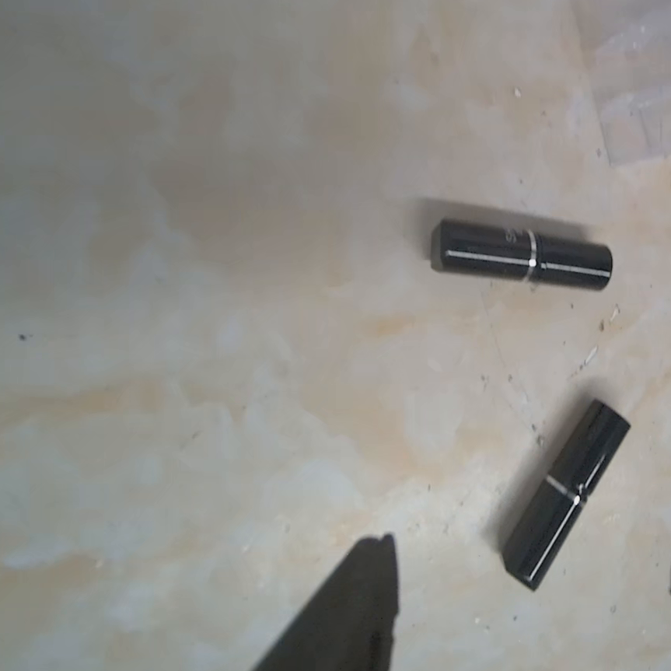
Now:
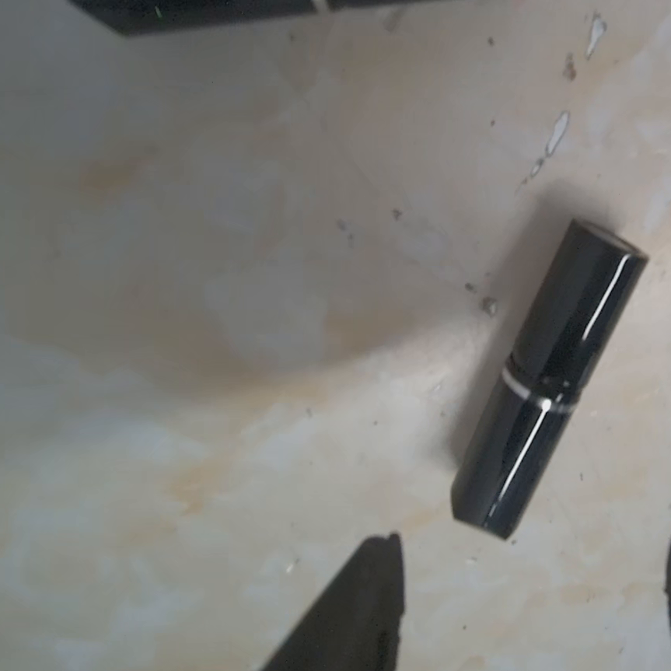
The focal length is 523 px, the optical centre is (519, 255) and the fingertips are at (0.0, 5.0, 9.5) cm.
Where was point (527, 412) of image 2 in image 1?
[563, 502]
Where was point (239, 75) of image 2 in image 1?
[466, 295]
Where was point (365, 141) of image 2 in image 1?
[507, 338]
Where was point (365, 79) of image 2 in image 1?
[515, 310]
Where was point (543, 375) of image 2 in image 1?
[572, 482]
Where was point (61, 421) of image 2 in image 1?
[294, 462]
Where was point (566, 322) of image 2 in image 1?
[587, 452]
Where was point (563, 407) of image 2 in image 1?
[581, 503]
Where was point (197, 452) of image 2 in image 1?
[357, 502]
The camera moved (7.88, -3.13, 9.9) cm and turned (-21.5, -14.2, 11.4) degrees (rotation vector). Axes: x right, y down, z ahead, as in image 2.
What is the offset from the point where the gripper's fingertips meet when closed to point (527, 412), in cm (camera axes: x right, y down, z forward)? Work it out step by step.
Same point in image 1: (563, 502)
Lens distortion: small
Without the rotation = (563, 502) rotated by (21.5, 14.2, -11.4) degrees = (717, 272)
Parallax in x = 717 - 527 = 190 px
Pixels from centre = 717 - 519 = 198 px
Depth = (focal length × move right - pixels from centre × move ahead) / parallax = (523 × 7.88 - 198 × 9.9) / 190 = (4121.24 - 1960.2) / 190 = 2161.04 / 190 = 11.4 cm
Right of the camera ≈ 0.2 cm
Down from the camera ≈ 3.2 cm
Offset = (right, down, depth) - fingertips = (0.2, 3.2, 11.4) - (0.0, 5.0, 9.5) = (0.2, -1.8, 1.9) cm
Between the fingers? no
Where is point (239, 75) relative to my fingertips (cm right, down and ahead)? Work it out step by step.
Same point in image 1: (466, 295)
Lens distortion: small
Without the rotation = (466, 295) rotated by (21.5, 14.2, -11.4) degrees = (586, 91)
Parallax in x = 586 - 239 = 347 px
Pixels from centre = 586 - 519 = 67 px
Depth = (focal length × move right - pixels from centre × move ahead) / parallax = (523 × 7.88 - 67 × 9.9) / 347 = (4121.24 - 663.3) / 347 = 3457.94 / 347 = 10.0 cm
Right of the camera ≈ -5.4 cm
Down from the camera ≈ -3.2 cm
Offset = (right, down, depth) - fingertips = (-5.4, -3.2, 10.0) - (0.0, 5.0, 9.5) = (-5.4, -8.2, 0.5) cm
Between the fingers? no
